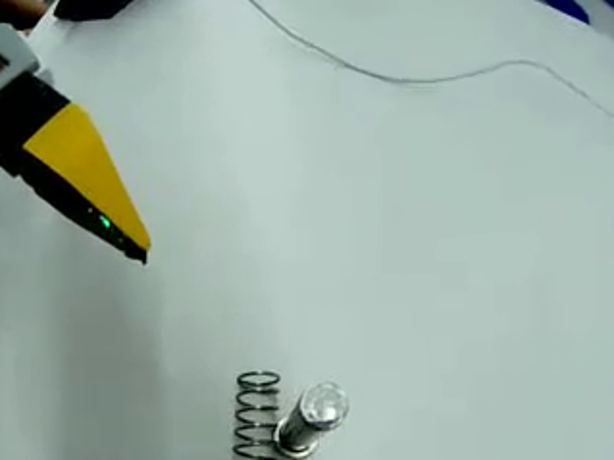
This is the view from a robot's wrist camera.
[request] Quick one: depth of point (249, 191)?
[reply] approximately 195 millimeters
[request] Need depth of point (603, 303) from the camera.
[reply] approximately 188 millimeters
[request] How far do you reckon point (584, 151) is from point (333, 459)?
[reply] approximately 307 millimeters
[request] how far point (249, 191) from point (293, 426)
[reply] approximately 123 millimeters
